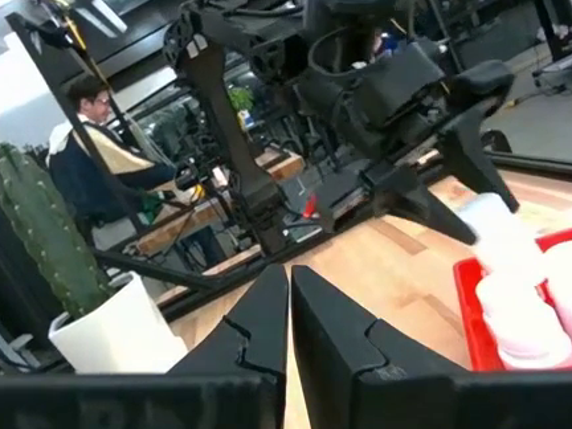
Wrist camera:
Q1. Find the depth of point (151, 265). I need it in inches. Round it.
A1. 29 in

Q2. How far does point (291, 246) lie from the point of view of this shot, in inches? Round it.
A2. 30 in

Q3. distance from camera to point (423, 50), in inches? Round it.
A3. 12 in

